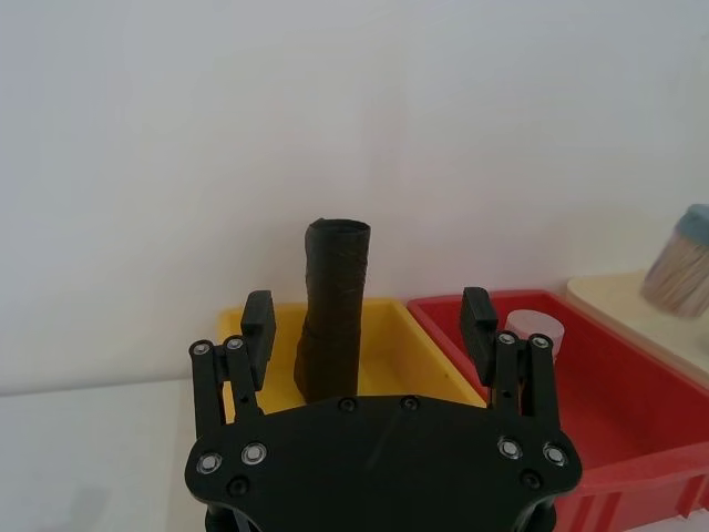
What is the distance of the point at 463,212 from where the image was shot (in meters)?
0.472

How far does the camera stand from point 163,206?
0.399 metres

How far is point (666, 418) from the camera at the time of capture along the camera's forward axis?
380 mm

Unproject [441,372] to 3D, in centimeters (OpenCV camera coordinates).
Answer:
(7.5, 9.1, 37.3)

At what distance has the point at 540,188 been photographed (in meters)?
0.473

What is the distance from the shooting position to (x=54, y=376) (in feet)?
1.413

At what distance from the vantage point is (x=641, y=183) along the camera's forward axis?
1.683ft

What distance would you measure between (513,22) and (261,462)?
0.447m

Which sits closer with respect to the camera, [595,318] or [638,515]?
[638,515]

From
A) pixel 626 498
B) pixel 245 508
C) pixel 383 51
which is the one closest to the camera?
pixel 245 508

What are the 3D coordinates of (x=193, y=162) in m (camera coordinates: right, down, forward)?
(-0.144, -0.094, 0.391)

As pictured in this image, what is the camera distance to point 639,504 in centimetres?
31.1

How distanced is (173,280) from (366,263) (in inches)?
7.74

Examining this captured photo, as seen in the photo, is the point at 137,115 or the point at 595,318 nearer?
the point at 137,115

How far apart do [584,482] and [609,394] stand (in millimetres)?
212

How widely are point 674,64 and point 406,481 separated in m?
0.561

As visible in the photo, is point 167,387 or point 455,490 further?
point 167,387

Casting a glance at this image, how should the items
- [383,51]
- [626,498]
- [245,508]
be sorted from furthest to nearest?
1. [383,51]
2. [626,498]
3. [245,508]

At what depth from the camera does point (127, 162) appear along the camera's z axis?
37.8 cm

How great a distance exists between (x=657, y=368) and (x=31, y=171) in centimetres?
57.2

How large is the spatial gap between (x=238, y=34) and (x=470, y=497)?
382 mm

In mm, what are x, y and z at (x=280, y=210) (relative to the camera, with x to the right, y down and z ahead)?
(-71, -56, 426)

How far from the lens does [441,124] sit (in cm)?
42.8
